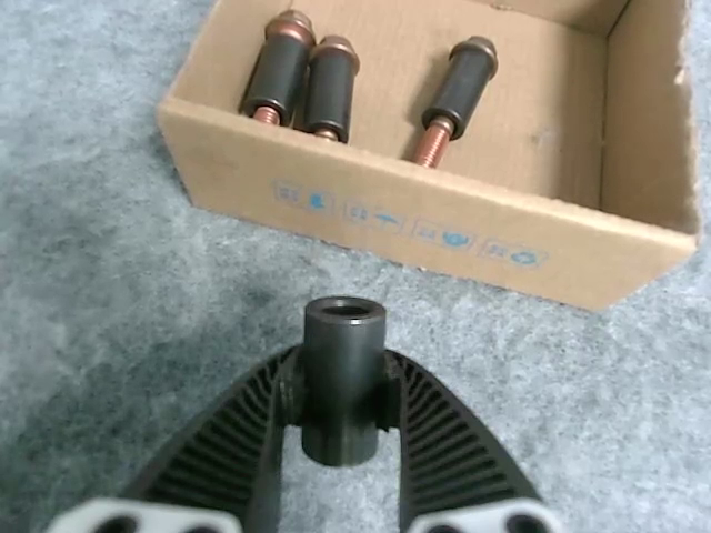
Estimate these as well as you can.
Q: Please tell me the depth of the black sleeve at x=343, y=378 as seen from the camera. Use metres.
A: Approx. 0.114m
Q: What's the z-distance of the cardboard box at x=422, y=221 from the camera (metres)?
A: Approx. 0.151m
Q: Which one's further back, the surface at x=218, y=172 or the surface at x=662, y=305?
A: The surface at x=662, y=305
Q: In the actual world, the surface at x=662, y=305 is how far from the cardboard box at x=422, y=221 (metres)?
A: Approx. 0.099m
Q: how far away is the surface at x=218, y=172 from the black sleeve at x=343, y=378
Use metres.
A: Approx. 0.078m
